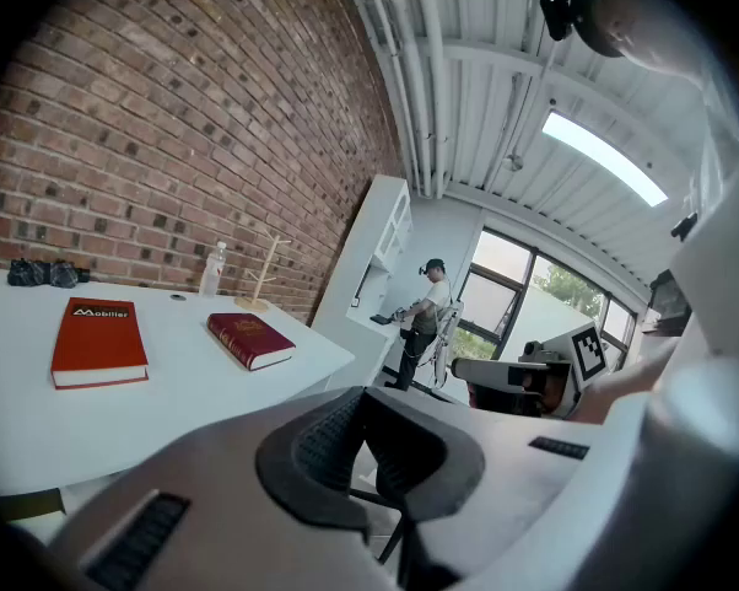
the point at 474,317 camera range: 253 cm
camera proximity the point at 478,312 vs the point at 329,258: the point at 329,258
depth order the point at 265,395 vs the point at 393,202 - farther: the point at 393,202
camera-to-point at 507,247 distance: 243 cm
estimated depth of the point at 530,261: 230 cm
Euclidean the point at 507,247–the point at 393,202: 221 cm
